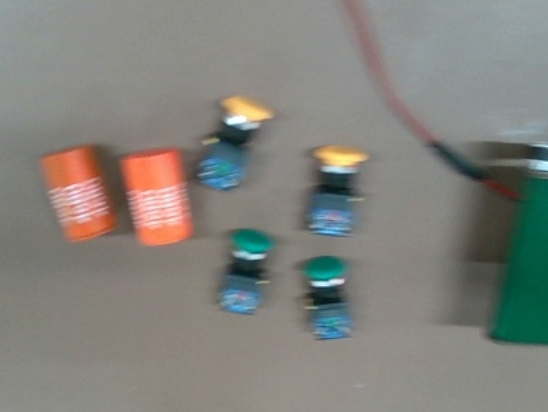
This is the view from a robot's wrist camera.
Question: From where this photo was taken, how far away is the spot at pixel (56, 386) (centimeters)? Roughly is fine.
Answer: ~54 cm

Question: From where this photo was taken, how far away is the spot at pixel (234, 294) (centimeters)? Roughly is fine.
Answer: ~49 cm

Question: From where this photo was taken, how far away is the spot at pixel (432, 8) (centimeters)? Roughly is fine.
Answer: ~46 cm

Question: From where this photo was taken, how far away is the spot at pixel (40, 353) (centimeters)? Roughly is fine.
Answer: ~53 cm

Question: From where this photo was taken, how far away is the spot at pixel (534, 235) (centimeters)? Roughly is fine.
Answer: ~44 cm

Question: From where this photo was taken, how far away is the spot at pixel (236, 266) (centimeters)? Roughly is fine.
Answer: ~49 cm

